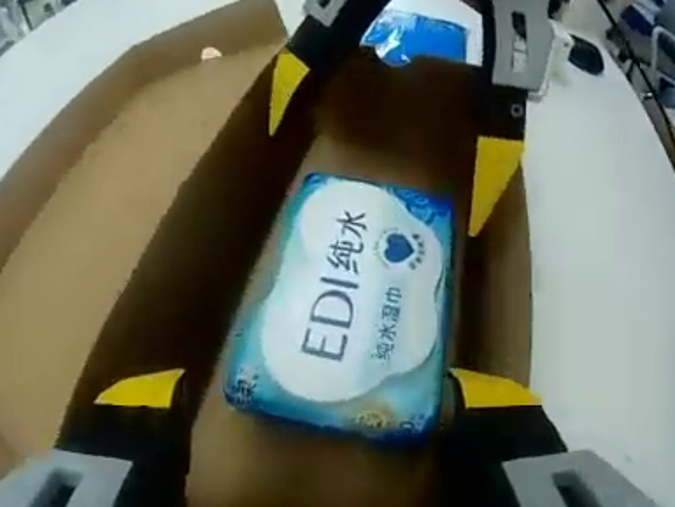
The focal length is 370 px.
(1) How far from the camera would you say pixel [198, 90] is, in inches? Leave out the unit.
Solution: 8.5
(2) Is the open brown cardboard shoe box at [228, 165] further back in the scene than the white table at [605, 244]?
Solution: no
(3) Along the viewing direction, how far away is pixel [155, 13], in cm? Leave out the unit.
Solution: 46.4
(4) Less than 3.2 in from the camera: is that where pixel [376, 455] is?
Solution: no
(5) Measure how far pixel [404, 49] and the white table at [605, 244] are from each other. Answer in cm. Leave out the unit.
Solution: 23.0
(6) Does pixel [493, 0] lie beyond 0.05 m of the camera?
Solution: yes
